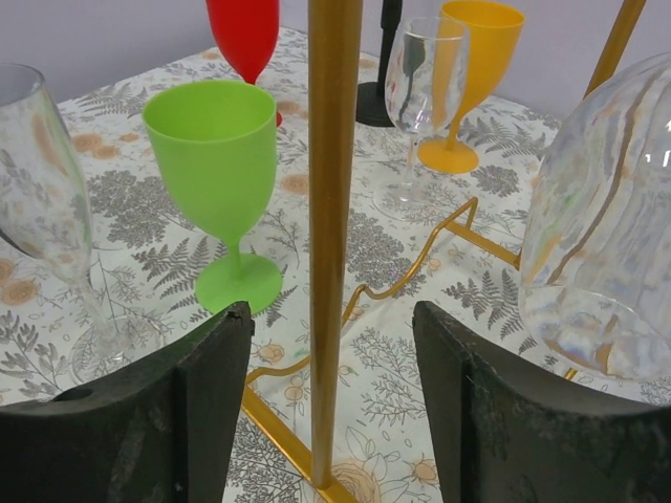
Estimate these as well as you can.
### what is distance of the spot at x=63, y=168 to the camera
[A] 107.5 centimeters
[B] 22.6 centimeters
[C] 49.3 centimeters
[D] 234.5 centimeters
B

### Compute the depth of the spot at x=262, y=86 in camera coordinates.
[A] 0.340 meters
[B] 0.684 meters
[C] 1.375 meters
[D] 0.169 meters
B

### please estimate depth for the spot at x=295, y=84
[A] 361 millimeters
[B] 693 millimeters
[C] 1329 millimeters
B

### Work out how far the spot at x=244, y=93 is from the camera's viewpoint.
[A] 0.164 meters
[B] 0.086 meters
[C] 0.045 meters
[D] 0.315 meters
D

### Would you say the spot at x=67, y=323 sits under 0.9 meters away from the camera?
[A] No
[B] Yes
B

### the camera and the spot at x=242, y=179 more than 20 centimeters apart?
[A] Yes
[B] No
A

